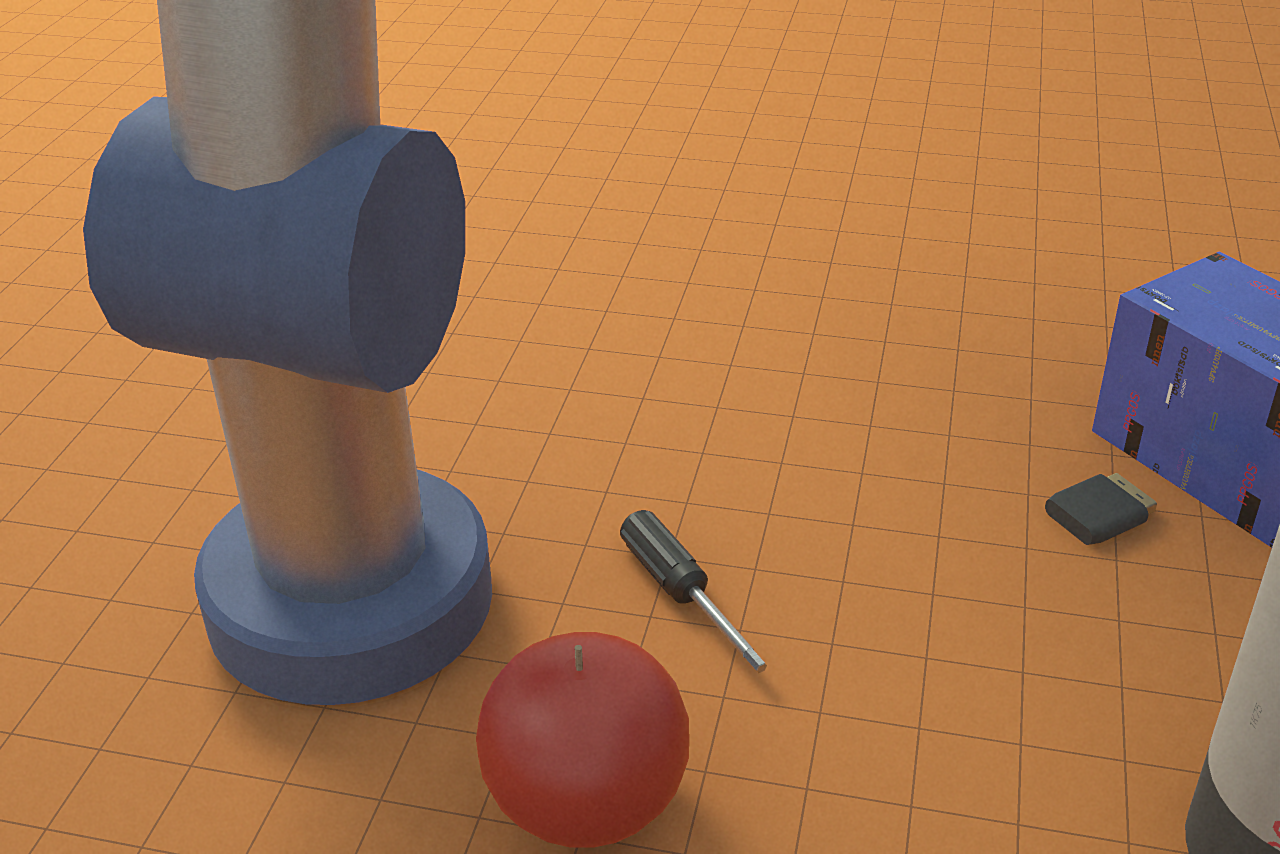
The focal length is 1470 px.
Is the distance from the camera to the plug at (1100, 508) smaller than the distance from the camera to the point at (471, 732)?
Answer: No.
i need the depth for the screwdriver at (678, 573)
A rough figure will do.
Answer: Approximately 62 cm.
Need depth of the point at (1089, 369) from the camera. A rough figure will do.
Answer: Around 77 cm.
Depth of the point at (13, 689) from the viewer? A rough figure will do.
Answer: That's 60 cm.
From the camera, how far is the point at (1245, 694)? A rough figure will do.
Answer: Maybe 47 cm.
Based on this photo, what's the distance between the screwdriver at (678, 573) and the plug at (1100, 508)? A rough figure will do.
Answer: That's roughly 20 cm.
Where along the depth axis is the point at (614, 390), counting from the camera? A rough figure will do.
Answer: It's 76 cm away.
